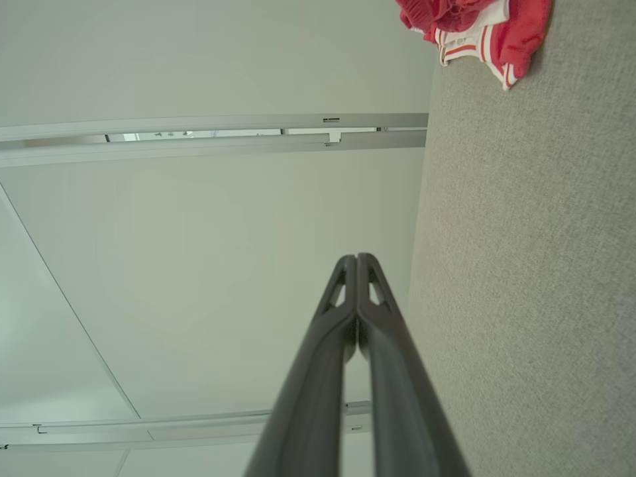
What distance is the garment @ (486, 32) from the camera at? [centimetres] Roughly is fine. Leave out the unit.
20
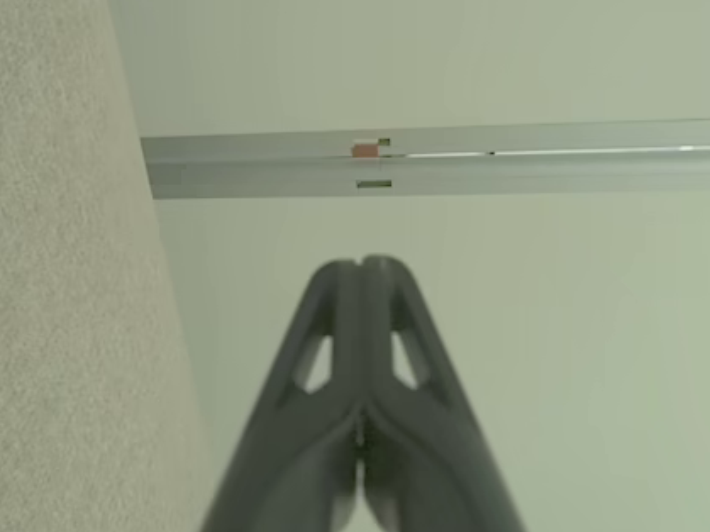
What distance is pixel (34, 273) from the camera at? [centimetres] Roughly is fine. Leave out the unit.
32
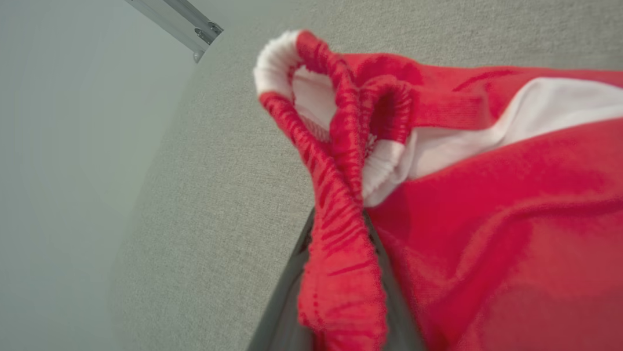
What distance is pixel (335, 30) from the camera at? [centimetres] Roughly is fine. Leave out the unit.
26
